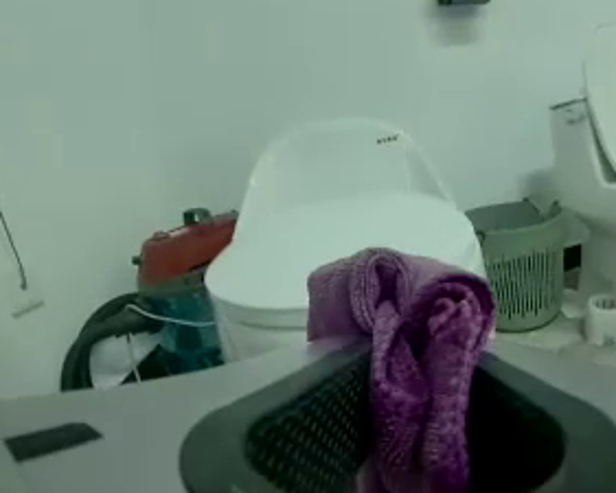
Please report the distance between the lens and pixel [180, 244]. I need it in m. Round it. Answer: about 0.80 metres
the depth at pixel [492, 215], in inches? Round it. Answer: about 37 inches
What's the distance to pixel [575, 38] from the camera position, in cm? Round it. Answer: about 76 centimetres
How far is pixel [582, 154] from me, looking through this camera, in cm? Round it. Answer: about 62 centimetres
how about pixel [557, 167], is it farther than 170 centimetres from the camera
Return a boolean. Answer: false
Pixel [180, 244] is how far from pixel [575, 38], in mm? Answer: about 1416 millimetres
